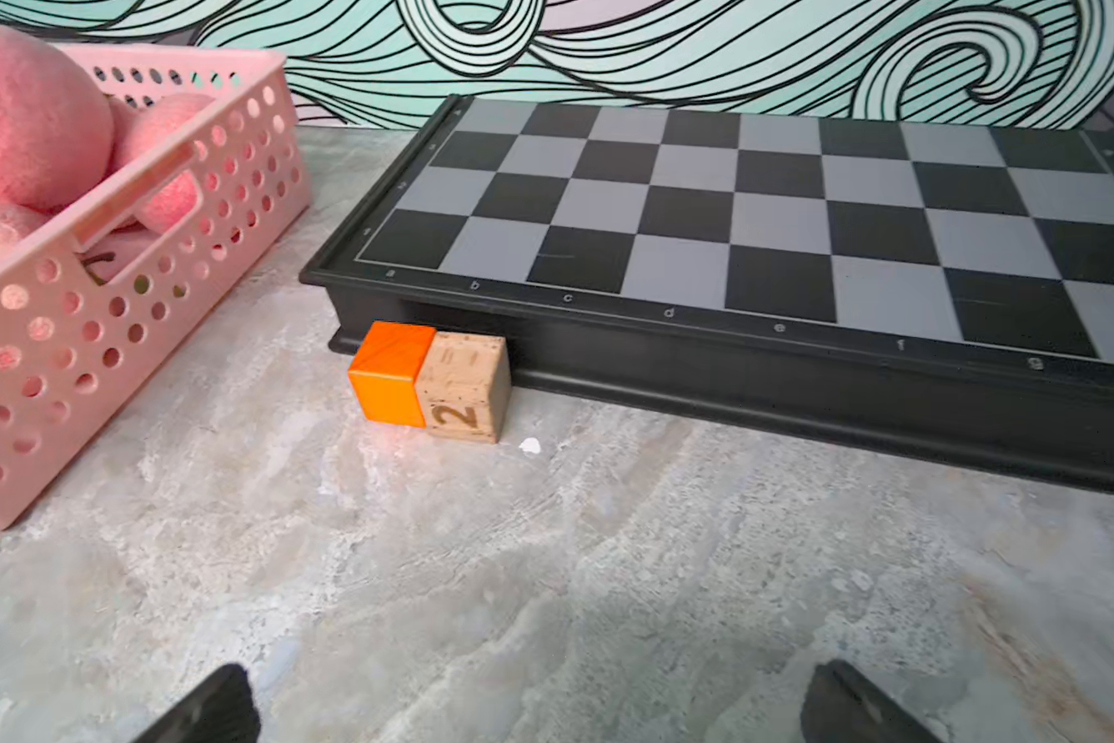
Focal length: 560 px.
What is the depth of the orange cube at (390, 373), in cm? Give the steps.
Actual span ≈ 2.8 cm
Edges: (349, 369), (417, 376)
Apparent span = √((417 − 349)² + (376 − 369)²) = 68 px
Distance = focal length × actual span ÷ apparent span = 560 × 2.8 ÷ 68 = 23.1 cm
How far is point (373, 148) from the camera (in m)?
0.413
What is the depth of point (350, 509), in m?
0.214
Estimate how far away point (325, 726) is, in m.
0.167
